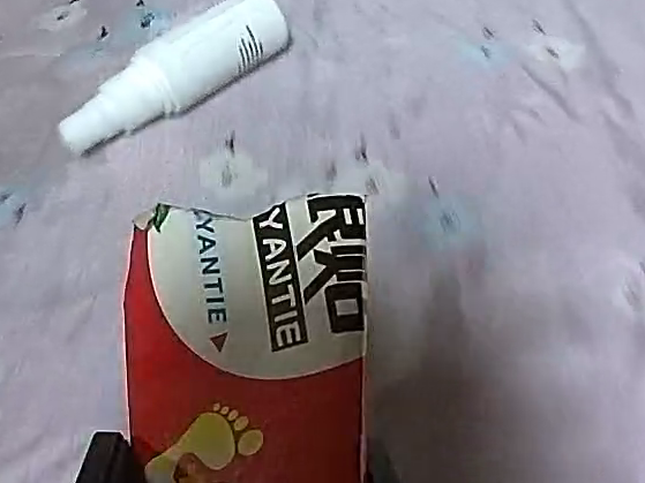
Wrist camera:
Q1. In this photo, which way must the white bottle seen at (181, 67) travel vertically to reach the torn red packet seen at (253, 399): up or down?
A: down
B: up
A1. A

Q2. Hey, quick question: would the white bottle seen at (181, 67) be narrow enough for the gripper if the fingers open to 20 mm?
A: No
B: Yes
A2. A

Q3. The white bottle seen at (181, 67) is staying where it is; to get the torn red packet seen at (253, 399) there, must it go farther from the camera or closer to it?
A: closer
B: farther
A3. B

